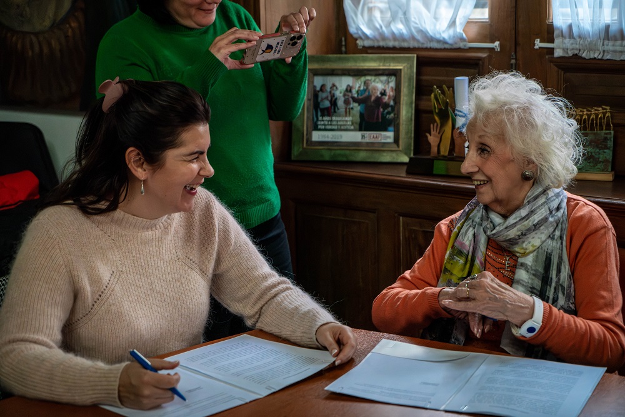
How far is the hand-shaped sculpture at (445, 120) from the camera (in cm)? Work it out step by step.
Edge pixels: (442, 85), (448, 155)
Physical span: about 27.0 cm
Apparent span = sqrt((448 - 442)^2 + (155 - 85)^2) = 70 px
Focal length: about 700 px
Distance from the camera = focal length * physical span / apparent span = 700 * 27.0 / 70 = 270.0 cm
